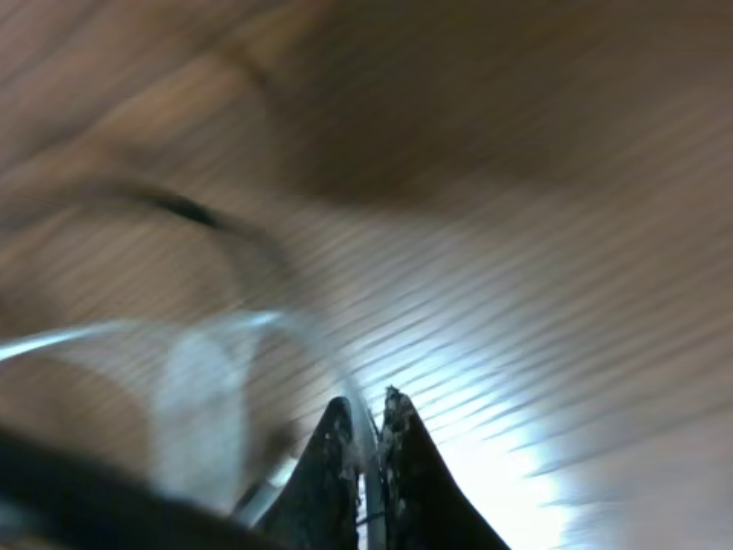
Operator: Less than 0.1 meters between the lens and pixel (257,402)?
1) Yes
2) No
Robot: 2
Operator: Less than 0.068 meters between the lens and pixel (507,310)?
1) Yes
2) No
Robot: 2
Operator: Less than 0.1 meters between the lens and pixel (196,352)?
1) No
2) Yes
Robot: 1
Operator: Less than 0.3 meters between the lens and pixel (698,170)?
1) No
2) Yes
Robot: 2
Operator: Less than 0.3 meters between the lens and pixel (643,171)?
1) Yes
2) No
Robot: 1
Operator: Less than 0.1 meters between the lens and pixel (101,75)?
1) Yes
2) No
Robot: 2
